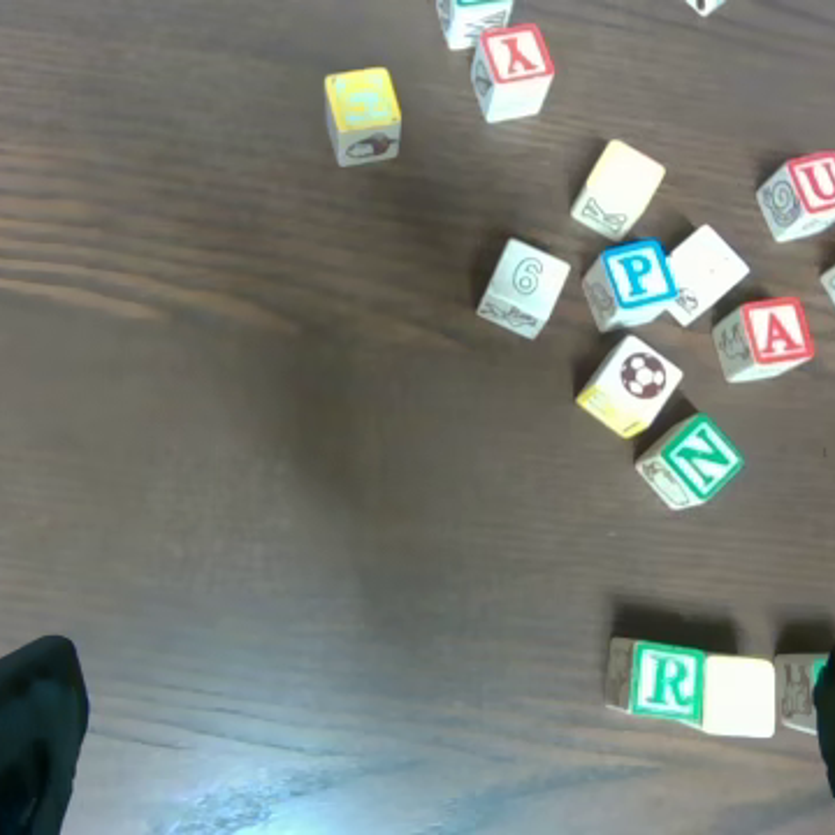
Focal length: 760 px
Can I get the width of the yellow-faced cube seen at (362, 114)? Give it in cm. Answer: 3.4 centimetres
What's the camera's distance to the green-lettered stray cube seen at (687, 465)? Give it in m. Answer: 0.321 metres
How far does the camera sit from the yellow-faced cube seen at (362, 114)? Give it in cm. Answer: 34.0 centimetres
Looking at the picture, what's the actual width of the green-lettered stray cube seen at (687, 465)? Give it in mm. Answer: 38 millimetres
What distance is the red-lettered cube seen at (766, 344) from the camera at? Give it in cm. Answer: 33.8 centimetres
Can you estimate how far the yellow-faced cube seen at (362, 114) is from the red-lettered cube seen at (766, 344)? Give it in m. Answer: 0.209 metres
